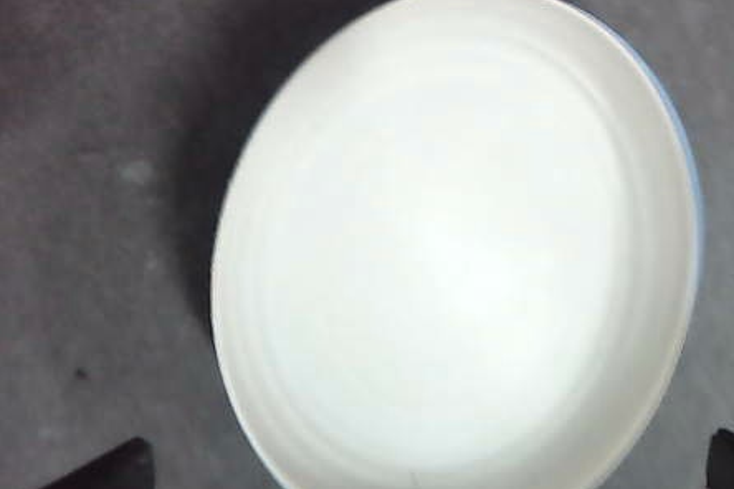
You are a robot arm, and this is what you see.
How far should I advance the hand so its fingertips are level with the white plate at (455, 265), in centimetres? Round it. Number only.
17
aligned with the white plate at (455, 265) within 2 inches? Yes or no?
yes
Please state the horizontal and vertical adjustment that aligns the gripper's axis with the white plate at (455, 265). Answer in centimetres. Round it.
right 1, down 3
